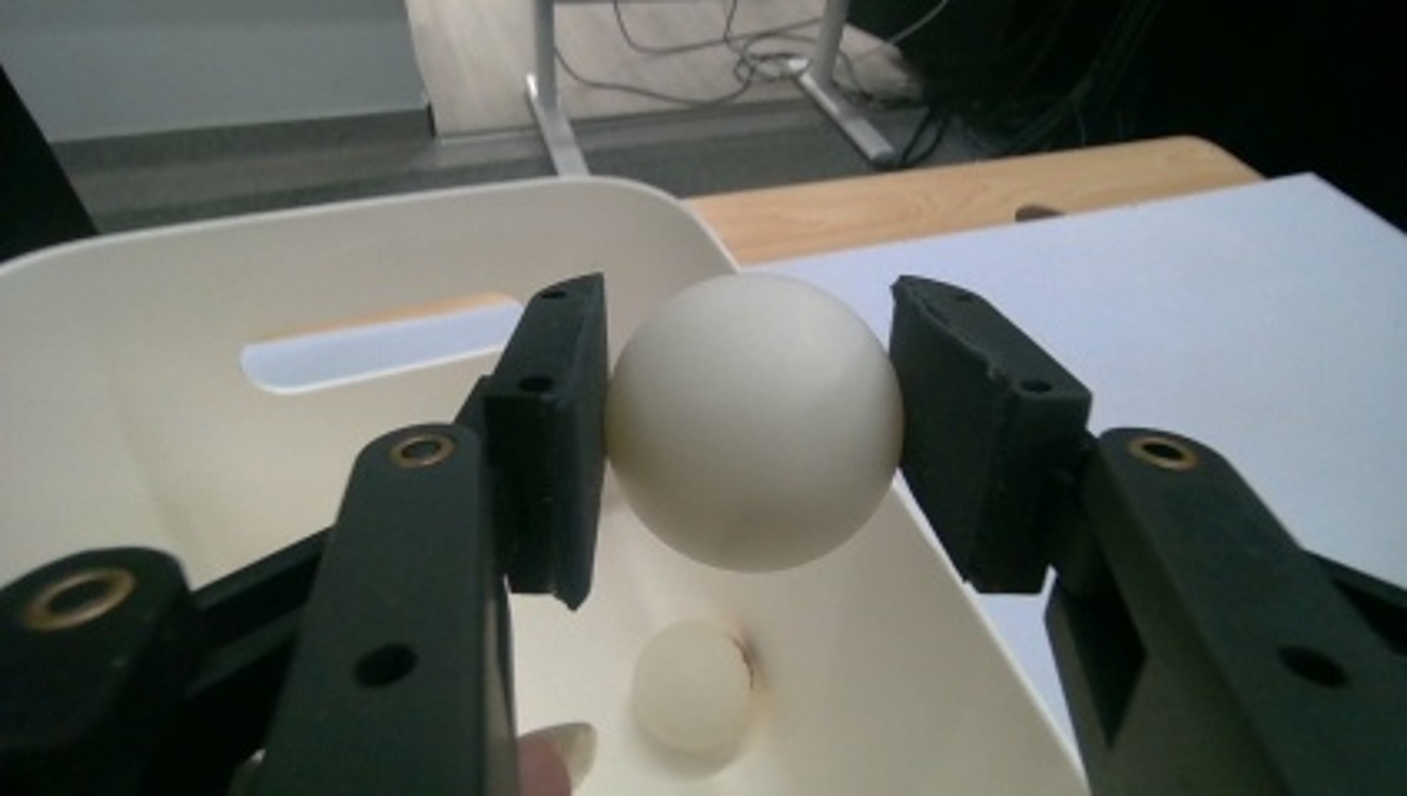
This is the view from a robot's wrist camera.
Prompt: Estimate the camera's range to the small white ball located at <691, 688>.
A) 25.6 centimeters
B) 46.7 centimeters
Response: A)

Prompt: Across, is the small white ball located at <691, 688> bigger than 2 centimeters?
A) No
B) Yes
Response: B)

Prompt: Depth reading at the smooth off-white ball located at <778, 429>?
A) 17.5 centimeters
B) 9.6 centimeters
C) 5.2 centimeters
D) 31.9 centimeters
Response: B)

